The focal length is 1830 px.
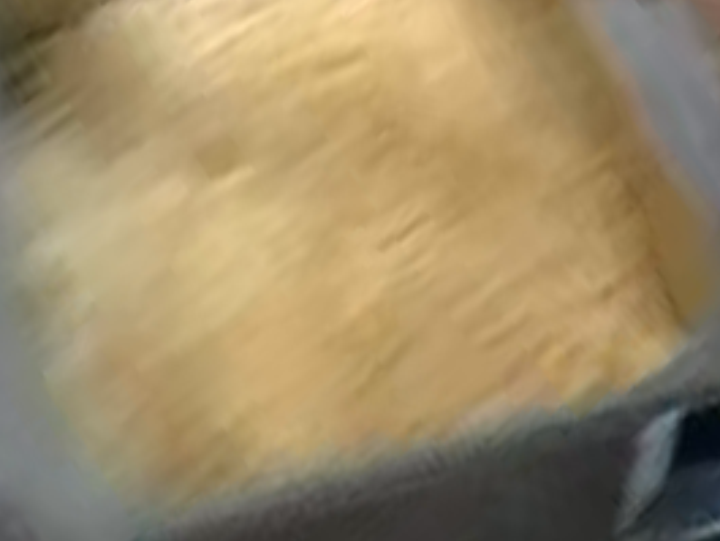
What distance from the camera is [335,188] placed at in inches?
29.68

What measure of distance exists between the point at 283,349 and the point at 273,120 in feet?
0.39

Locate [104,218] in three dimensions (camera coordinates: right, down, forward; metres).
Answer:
(-0.105, -0.021, 0.755)

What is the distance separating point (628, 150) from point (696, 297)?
0.245ft

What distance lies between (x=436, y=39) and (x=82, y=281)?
0.622 ft

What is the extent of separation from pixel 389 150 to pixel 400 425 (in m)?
0.14

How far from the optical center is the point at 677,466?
2.408ft

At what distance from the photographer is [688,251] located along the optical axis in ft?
2.38

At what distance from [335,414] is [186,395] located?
2.34 inches

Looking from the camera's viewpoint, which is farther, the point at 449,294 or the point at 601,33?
the point at 601,33

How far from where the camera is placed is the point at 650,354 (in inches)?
27.81

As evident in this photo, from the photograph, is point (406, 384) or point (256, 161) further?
point (256, 161)

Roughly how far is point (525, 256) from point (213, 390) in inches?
5.29

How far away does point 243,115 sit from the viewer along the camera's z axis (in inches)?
30.58

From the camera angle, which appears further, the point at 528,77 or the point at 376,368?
the point at 528,77

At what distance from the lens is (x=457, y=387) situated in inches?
27.28

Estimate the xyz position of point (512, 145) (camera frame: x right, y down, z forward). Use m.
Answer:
(0.064, -0.052, 0.768)

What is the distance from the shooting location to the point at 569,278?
28.34 inches

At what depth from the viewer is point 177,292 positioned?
2.378 feet

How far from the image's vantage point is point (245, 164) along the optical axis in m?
0.76

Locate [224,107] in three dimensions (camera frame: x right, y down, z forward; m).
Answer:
(-0.058, -0.069, 0.780)
